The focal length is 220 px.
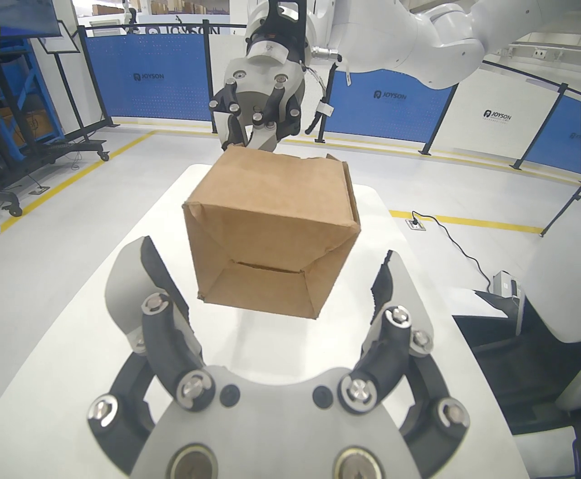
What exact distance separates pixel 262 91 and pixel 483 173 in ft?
11.971

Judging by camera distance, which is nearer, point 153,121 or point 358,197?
point 358,197

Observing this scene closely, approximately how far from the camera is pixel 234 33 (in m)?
2.260

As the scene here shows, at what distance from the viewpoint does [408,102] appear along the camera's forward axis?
8.506ft

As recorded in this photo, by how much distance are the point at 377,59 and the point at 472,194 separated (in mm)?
2646

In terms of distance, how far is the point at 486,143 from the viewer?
2.813 metres

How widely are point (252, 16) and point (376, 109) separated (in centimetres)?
313.0

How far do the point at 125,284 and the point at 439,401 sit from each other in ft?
0.362

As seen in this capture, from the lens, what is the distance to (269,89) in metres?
0.185

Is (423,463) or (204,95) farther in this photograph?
(204,95)

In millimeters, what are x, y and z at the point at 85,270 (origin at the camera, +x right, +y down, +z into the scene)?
(-1021, 142, 1104)

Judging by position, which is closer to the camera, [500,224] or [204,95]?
[500,224]

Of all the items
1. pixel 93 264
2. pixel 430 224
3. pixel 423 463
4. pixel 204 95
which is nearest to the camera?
pixel 423 463

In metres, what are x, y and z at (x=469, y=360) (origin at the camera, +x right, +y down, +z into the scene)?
(0.280, 0.171, 0.298)

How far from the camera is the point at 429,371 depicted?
6.9 centimetres

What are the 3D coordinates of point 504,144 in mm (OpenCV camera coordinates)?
(3183, -1390, 2785)

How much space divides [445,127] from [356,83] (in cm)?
136.8

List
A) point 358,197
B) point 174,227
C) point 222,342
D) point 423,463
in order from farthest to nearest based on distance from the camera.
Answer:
point 358,197, point 174,227, point 222,342, point 423,463

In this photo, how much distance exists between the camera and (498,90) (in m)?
2.375

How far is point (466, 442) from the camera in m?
0.219

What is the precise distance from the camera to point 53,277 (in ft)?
3.463

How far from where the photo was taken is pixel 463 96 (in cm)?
248.2

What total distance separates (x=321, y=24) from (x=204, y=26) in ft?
9.768
